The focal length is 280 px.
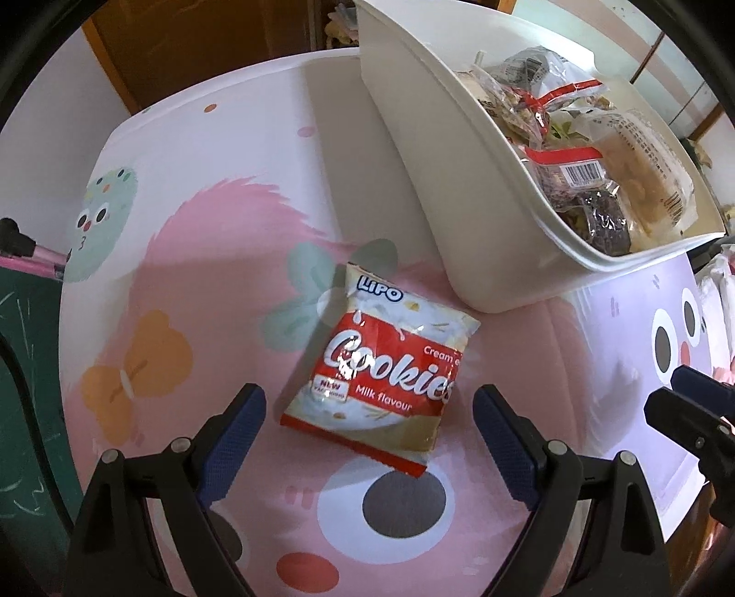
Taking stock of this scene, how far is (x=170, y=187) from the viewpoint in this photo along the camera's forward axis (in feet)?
0.50

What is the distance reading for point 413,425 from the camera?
11.2cm

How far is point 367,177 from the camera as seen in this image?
15.4 cm

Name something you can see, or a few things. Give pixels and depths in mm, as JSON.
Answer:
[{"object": "cookie packet", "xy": [383, 367], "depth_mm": 114}]

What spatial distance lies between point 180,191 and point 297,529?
21.6cm

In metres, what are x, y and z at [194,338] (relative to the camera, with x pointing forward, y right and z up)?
(0.128, -0.089, -0.014)

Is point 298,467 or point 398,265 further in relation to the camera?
point 398,265

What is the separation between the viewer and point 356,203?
149 mm

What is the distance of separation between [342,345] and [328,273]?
0.139 feet

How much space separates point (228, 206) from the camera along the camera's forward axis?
5.80 inches

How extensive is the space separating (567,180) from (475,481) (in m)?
0.18

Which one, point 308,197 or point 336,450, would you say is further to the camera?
point 308,197

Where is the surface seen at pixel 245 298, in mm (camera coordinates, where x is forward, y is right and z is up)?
(134, -61, 7)

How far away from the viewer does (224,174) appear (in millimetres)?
153

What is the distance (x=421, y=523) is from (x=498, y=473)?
0.05 meters

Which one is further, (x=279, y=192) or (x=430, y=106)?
(x=279, y=192)

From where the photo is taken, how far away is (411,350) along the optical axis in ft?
0.38

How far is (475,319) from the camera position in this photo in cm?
12.3
